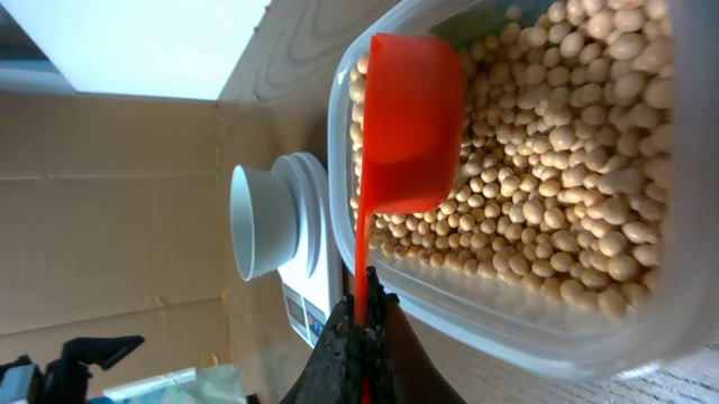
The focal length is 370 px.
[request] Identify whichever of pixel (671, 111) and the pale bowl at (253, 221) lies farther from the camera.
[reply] the pale bowl at (253, 221)
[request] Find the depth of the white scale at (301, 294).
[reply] 413 mm
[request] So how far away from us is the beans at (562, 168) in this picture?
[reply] 118 mm
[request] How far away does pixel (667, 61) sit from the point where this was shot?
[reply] 87 mm
